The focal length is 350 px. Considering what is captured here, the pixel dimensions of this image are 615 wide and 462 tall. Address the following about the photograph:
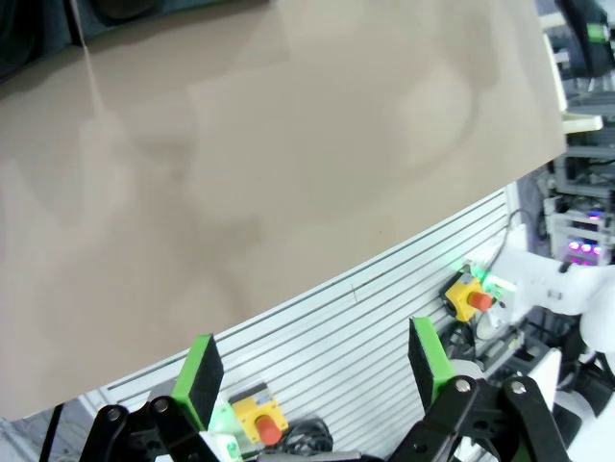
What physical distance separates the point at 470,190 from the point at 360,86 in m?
0.257

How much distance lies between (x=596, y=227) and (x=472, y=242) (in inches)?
82.74

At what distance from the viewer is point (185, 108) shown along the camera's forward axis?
1.102 ft

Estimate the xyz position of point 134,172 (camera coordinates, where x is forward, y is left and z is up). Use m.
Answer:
(0.326, 0.181, 0.066)

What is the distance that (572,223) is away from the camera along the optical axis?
2.150 meters

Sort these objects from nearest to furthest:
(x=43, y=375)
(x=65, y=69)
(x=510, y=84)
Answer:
(x=65, y=69) < (x=43, y=375) < (x=510, y=84)

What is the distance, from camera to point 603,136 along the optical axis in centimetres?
188.6

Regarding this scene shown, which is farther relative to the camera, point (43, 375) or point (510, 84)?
point (510, 84)

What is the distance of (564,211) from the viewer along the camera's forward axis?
88.32 inches

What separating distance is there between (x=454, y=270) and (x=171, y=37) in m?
0.701

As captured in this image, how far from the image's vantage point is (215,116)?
13.83 inches

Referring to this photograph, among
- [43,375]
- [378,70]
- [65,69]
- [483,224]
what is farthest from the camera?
[483,224]

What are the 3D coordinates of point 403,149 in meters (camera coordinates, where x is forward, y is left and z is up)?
(0.458, -0.129, 0.120)

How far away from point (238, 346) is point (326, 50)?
1.542ft

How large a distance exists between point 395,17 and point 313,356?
0.583 metres

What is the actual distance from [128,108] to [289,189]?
0.203 metres

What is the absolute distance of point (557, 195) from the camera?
2209 millimetres

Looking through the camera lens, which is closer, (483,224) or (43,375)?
(43,375)

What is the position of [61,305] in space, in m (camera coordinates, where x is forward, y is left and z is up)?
(0.312, 0.272, -0.076)

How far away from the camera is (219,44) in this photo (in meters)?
0.335

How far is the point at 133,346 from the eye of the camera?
1.163 feet

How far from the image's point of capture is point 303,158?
0.402 meters
